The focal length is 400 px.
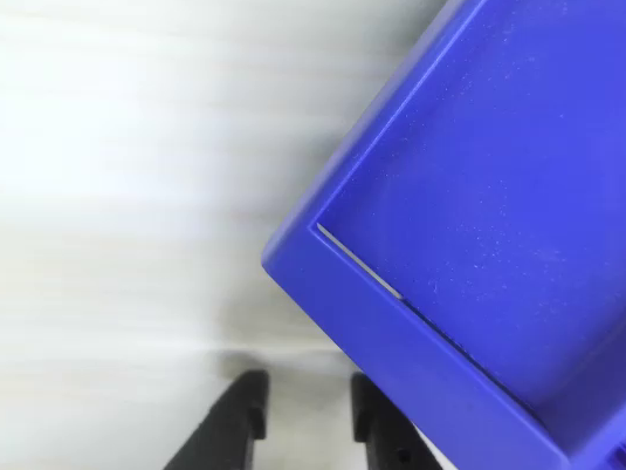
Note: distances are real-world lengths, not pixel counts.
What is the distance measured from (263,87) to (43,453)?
0.126 meters

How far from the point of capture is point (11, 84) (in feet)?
0.371

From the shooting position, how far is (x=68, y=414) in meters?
0.111

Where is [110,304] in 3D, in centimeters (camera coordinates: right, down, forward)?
(-6.0, 2.0, 11.4)

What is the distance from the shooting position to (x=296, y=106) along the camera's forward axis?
123mm

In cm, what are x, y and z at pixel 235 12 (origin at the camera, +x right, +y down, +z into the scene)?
(-2.3, -6.5, 12.2)

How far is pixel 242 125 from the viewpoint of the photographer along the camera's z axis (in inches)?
4.75

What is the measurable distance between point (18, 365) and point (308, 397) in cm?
8.6

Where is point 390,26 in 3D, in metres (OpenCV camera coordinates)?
(0.022, -0.061, 0.127)

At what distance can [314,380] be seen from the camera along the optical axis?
12.1 centimetres

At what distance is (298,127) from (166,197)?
44 millimetres

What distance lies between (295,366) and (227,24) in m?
0.103

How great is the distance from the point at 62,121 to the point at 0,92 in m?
0.020

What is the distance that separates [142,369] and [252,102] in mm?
86

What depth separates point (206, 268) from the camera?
0.386 feet

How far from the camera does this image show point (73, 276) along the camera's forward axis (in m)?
0.113

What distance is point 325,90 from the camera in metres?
0.124

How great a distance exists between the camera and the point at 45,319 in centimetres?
11.1
